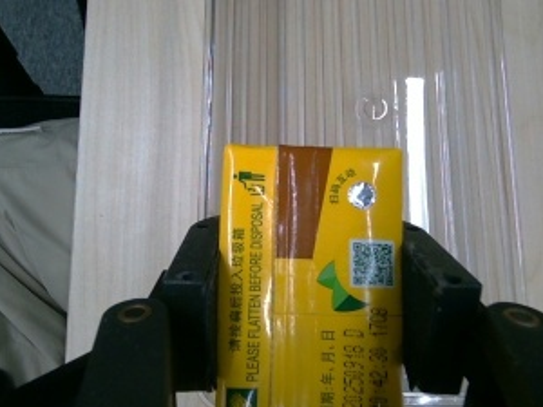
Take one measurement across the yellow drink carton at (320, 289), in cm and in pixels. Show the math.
Actual size ≈ 3.4 cm
Edges: (218, 289), (402, 289)
Size in pixels = 402 - 218 = 184 px
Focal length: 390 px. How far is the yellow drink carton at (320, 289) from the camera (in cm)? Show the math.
Distance from the camera = focal length * actual size / size in pixels = 390 * 3.4 / 184 = 7.2 cm
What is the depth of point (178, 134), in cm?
20.8
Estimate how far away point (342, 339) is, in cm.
6.9
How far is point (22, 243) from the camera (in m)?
0.282
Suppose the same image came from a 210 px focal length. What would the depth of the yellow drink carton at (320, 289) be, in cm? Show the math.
Distance from the camera = focal length * actual size / size in pixels = 210 * 3.4 / 184 = 3.9 cm
